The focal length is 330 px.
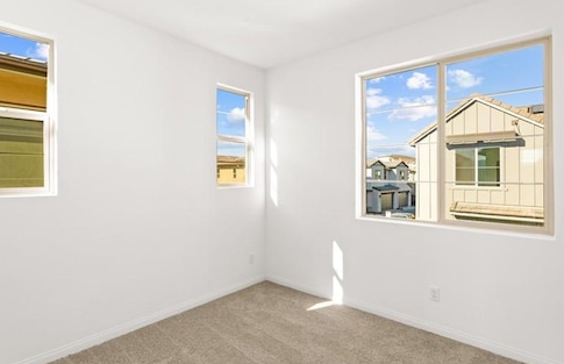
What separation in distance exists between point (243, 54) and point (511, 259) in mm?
3177

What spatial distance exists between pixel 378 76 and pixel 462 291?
214cm

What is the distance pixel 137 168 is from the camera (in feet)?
9.75

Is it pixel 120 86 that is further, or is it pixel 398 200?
pixel 398 200

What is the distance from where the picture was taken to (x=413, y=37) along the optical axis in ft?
9.94

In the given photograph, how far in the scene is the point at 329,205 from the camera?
3688 mm

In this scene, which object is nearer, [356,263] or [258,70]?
[356,263]

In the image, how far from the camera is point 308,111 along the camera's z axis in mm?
3852

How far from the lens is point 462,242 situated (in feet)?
9.17

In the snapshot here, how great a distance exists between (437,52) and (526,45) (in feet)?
2.02

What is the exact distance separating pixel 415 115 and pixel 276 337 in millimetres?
2391

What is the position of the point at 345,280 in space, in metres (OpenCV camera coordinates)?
(0.67, 1.04, 3.55)

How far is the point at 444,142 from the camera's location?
3.02m

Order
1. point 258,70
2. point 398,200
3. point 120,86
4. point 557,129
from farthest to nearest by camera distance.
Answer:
point 258,70
point 398,200
point 120,86
point 557,129

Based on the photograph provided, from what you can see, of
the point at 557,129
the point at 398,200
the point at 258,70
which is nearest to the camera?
the point at 557,129

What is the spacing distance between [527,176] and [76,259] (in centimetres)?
356

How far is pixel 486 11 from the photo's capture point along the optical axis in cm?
264

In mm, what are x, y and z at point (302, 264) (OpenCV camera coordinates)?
(241, 966, 3940)

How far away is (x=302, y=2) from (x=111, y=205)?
228 centimetres

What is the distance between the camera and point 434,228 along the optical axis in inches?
116

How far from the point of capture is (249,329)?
9.72ft

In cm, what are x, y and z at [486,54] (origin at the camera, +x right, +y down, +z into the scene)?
(167, -105, 276)
